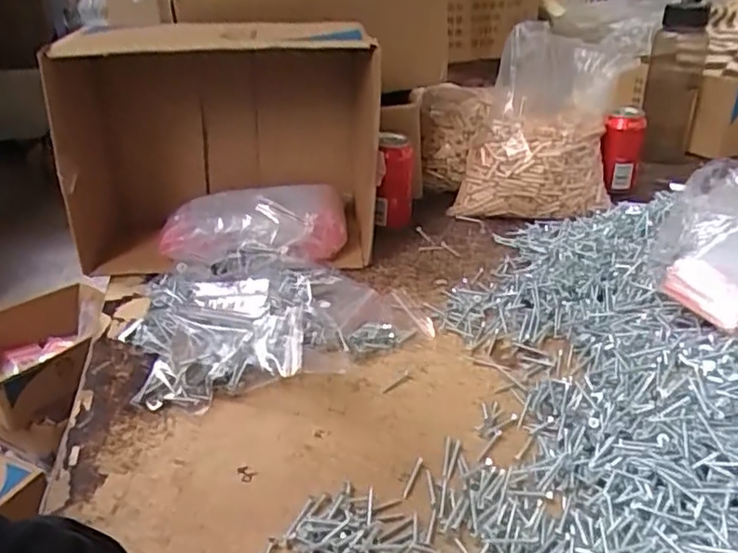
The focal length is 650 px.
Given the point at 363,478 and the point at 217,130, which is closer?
the point at 363,478

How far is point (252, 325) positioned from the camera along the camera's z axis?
21.75 inches

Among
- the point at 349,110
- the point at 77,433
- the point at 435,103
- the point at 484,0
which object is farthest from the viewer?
the point at 484,0

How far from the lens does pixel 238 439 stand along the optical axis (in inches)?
19.36

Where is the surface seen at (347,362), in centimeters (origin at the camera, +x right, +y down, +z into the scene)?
(-1.9, 7.6, 57.0)

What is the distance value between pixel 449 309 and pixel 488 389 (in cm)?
12.2

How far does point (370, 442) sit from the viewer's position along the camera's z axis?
0.488 meters

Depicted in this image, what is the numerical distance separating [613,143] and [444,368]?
0.539 m

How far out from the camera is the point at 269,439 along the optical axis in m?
0.491

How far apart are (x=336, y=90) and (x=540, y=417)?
0.390m

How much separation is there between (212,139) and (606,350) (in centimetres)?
48.5

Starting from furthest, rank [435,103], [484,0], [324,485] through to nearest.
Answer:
[484,0], [435,103], [324,485]

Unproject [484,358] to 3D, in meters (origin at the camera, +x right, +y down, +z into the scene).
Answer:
(0.103, 0.074, 0.582)

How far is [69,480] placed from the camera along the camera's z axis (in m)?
0.455

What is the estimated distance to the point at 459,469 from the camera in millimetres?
462

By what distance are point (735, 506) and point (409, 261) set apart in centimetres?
43.2

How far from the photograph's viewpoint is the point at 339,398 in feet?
1.746

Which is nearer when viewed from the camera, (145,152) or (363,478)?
(363,478)

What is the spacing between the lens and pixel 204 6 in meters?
0.749

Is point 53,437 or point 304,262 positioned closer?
point 304,262

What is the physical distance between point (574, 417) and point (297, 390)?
0.220m

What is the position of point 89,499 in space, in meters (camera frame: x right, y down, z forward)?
(-0.189, 0.151, 0.439)

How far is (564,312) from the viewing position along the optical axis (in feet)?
2.065
